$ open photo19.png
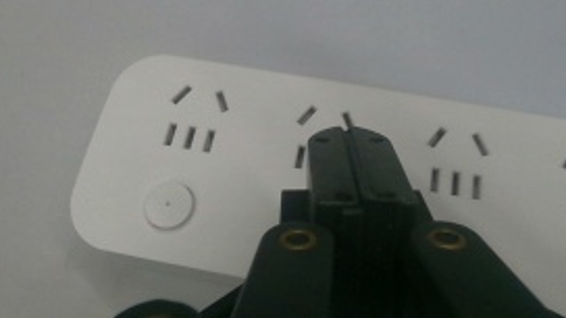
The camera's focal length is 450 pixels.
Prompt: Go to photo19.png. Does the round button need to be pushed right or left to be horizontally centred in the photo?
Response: Right

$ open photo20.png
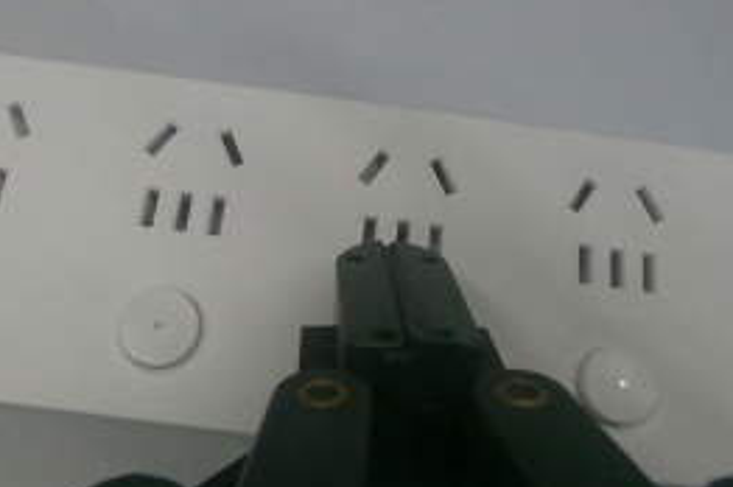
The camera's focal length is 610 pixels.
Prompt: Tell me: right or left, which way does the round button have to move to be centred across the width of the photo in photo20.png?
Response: Right

